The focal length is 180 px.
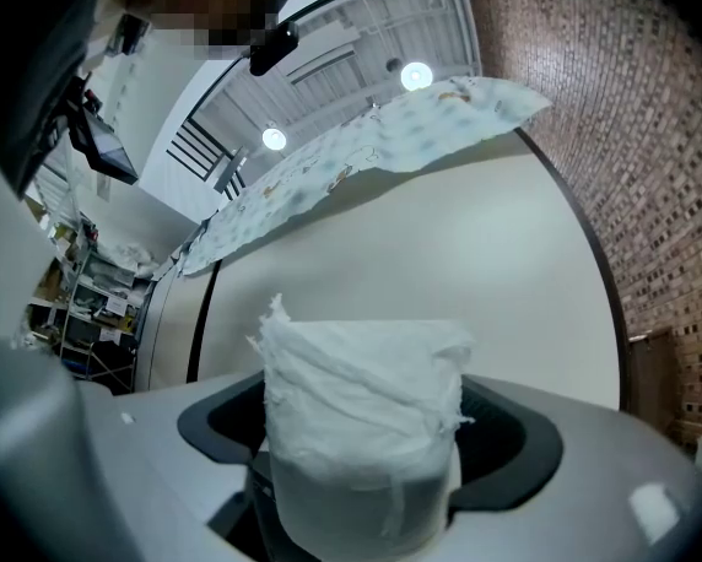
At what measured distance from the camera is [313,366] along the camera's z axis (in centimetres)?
7.5

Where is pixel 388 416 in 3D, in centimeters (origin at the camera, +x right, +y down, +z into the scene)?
(1.4, 5.3, 6.1)

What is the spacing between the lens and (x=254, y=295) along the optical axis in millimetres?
378

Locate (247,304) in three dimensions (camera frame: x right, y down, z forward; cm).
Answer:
(-22.8, 5.2, 37.9)

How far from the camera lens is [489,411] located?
5.1 cm

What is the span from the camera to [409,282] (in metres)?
0.21

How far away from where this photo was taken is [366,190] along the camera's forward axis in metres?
0.31

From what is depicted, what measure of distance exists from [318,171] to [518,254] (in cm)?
43.3

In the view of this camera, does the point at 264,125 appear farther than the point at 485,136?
Yes

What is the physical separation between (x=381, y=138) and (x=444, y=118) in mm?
131

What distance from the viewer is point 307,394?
0.227 feet

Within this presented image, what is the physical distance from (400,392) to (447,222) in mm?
210

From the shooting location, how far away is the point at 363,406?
64mm

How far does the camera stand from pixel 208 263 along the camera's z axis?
59.1 cm

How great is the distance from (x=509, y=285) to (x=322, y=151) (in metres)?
0.56

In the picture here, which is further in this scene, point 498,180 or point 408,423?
point 498,180

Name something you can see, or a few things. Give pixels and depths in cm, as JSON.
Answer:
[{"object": "toilet paper roll", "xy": [361, 428], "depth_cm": 6.0}]

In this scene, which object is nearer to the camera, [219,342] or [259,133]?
[219,342]
